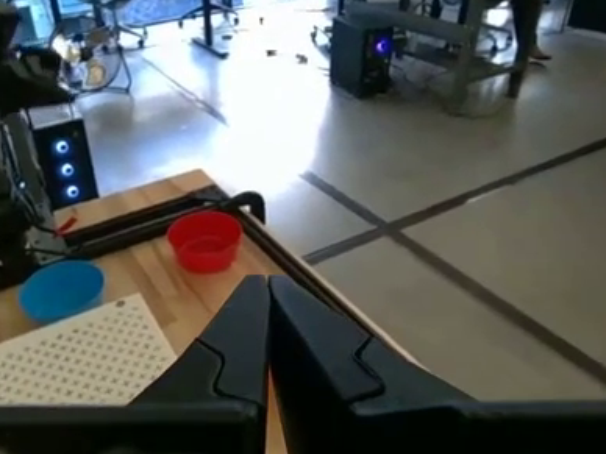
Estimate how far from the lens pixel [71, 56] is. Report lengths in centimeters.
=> ~390 cm.
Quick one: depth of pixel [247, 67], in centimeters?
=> ~447 cm.
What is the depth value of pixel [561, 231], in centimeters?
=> ~242 cm.
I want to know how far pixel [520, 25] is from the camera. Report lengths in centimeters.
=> ~353 cm.
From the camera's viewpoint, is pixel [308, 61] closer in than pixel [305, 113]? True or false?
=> False.
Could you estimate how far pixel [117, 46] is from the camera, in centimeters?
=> ~440 cm.
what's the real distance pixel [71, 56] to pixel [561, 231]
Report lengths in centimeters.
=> ~364 cm.
